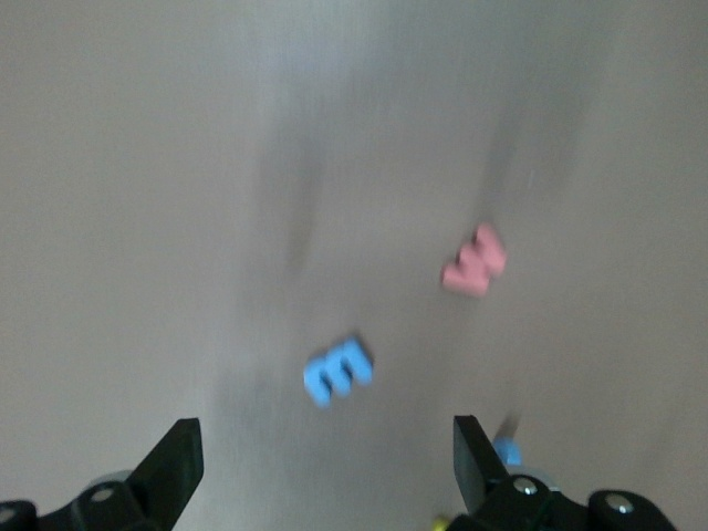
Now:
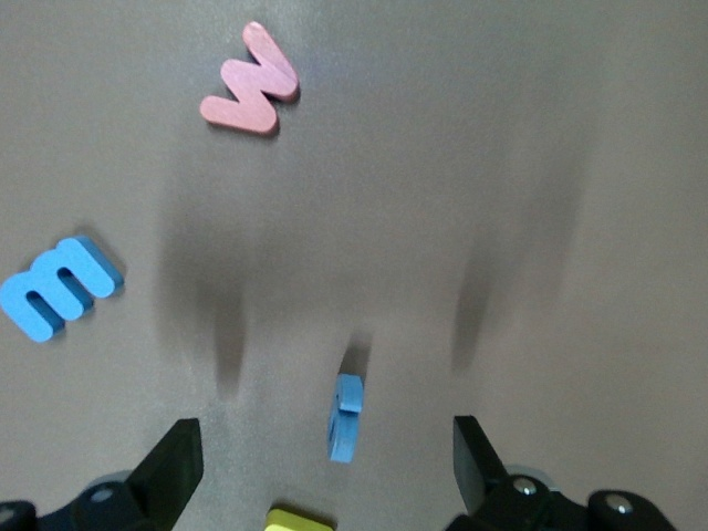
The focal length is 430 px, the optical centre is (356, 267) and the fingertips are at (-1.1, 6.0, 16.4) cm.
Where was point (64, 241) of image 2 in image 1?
[349, 345]
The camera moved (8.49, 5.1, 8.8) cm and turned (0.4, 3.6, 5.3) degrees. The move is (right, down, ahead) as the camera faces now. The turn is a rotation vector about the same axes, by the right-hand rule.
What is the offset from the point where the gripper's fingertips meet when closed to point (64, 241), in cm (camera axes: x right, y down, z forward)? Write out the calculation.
In image 1: (349, 345)
Lens distortion: small
With the camera's turn undone = (349, 345) rotated by (-0.4, -3.6, -5.3) degrees = (329, 350)
Parallax in x = 329 − 64 = 265 px
Pixels from centre = 329 − 356 = -27 px
Depth = (focal length × move right − pixels from centre × move ahead) ÷ parallax = (430 × 8.49 − (-27) × 8.8) ÷ 265 = (3650.7 − (-237.6)) ÷ 265 = 3888.3 ÷ 265 = 14.7 cm
Right of the camera = (x − centre x) × depth ÷ focal length = (64 − 356) × 14.7 ÷ 430 = -10.0 cm
Down from the camera = (y − centre y) × depth ÷ focal length = (241 − 267) × 14.7 ÷ 430 = -0.9 cm
Offset = (right, down, depth) − fingertips = (-10.0, -0.9, 14.7) − (-1.1, 6.0, 16.4) = (-8.9, -6.9, -1.7) cm
If I closed now, would that point be between the fingertips? no
